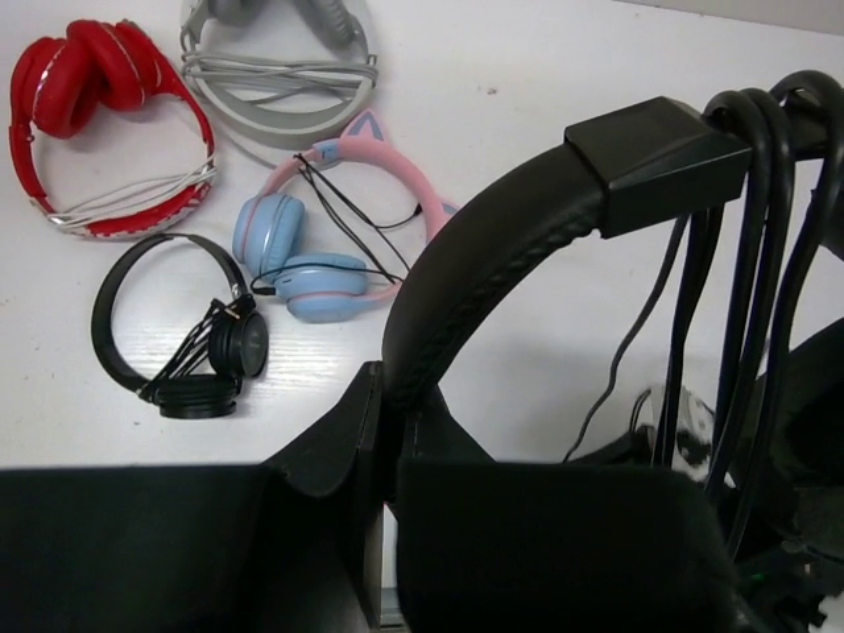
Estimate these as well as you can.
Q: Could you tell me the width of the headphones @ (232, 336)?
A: around 16.6 centimeters
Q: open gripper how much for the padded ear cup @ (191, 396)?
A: around 3.8 centimeters
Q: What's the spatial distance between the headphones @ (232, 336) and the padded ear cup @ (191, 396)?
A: around 6.1 centimeters
